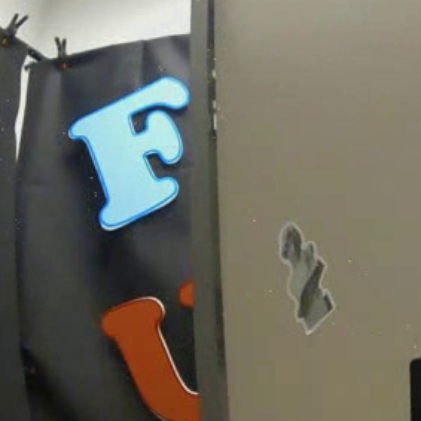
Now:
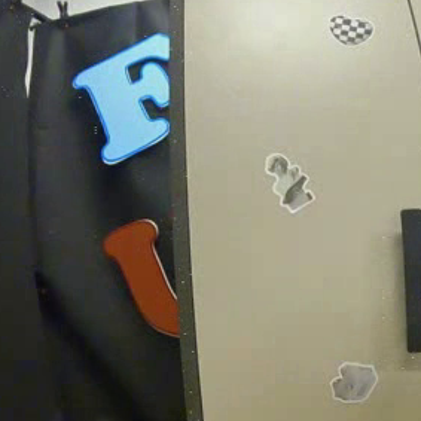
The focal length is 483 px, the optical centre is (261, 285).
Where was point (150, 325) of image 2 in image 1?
[156, 415]
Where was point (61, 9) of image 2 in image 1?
[59, 47]
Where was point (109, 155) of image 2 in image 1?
[108, 219]
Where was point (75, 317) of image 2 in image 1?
[69, 401]
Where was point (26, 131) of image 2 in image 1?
[15, 186]
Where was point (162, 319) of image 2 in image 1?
[170, 408]
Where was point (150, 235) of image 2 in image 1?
[155, 315]
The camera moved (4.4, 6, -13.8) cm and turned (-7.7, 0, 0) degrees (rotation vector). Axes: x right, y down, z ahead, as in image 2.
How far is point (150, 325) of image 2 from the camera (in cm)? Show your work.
In image 1: (156, 415)
Lens distortion: too large to triangulate
Depth by eye ≈ 108.3 cm
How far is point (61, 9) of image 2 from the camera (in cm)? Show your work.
In image 1: (59, 47)
Lens distortion: too large to triangulate
Depth by eye ≈ 97.4 cm
